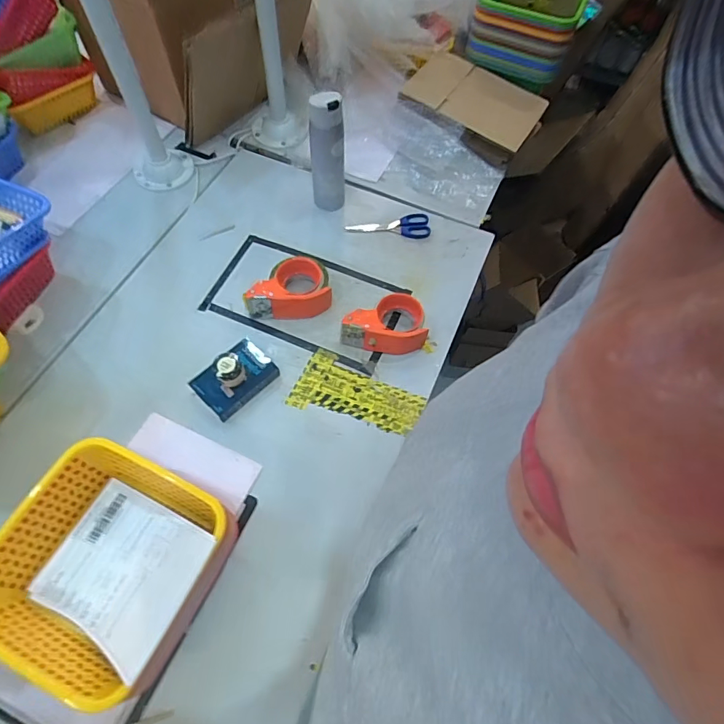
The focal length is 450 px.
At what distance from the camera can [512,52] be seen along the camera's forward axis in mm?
1084

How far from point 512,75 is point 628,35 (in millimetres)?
813

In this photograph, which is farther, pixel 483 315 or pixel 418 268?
pixel 483 315

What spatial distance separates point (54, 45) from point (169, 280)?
1.973 ft

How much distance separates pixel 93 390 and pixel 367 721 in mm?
719

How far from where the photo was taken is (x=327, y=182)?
2.950 ft

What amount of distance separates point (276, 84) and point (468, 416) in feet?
3.52

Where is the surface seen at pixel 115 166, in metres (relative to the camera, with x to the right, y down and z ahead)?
(-0.531, -0.420, 0.965)

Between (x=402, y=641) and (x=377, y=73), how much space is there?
1.24 meters

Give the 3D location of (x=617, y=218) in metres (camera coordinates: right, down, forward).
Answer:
(0.695, -0.391, 1.222)

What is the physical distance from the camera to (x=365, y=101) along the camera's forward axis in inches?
39.11

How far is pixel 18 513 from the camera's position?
0.52m

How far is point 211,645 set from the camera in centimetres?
57.5

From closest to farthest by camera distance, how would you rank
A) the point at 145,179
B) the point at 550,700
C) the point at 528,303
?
the point at 550,700 < the point at 145,179 < the point at 528,303

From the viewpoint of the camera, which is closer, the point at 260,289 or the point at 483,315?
the point at 260,289

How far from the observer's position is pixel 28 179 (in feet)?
3.17

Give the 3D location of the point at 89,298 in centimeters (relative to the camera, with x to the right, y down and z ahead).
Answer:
(-50.3, -11.7, 82.9)

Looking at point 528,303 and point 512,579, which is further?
point 528,303

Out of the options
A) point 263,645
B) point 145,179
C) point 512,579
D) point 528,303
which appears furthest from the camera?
point 528,303

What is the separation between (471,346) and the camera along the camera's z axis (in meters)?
1.45

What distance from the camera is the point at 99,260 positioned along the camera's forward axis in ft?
2.87

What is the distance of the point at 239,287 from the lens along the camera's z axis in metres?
0.85

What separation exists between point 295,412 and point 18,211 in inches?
23.21
